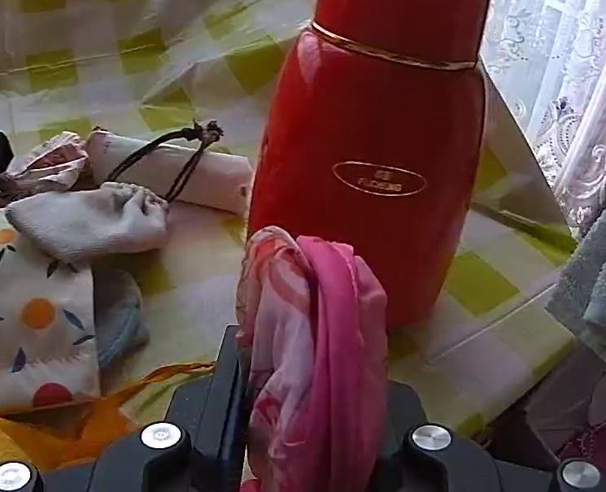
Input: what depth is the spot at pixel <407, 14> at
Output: The spot at pixel <407, 14> sits 209 mm from the camera.
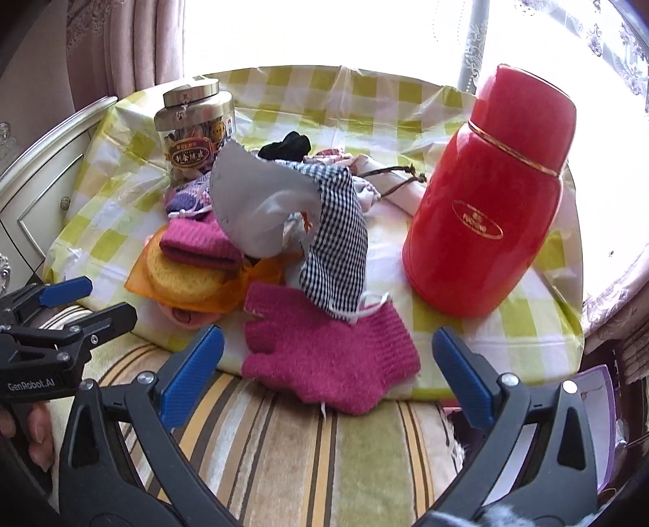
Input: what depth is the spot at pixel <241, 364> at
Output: The spot at pixel <241, 364> sits 189 mm from the camera.
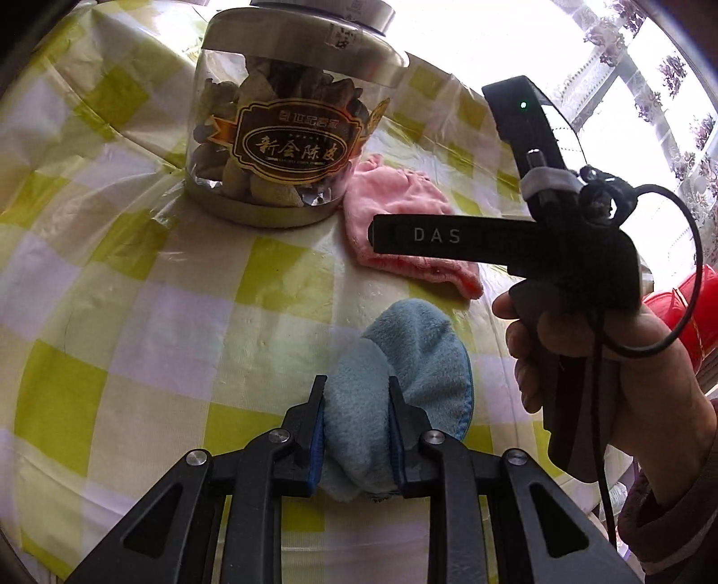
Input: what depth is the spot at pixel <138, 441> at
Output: The spot at pixel <138, 441> sits 83 mm from the camera.
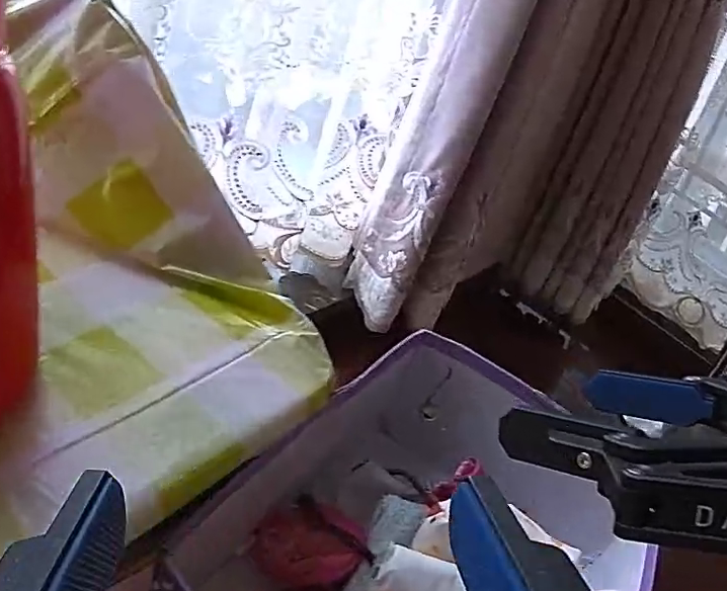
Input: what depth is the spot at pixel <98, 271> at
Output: The spot at pixel <98, 271> sits 382 mm from the camera.
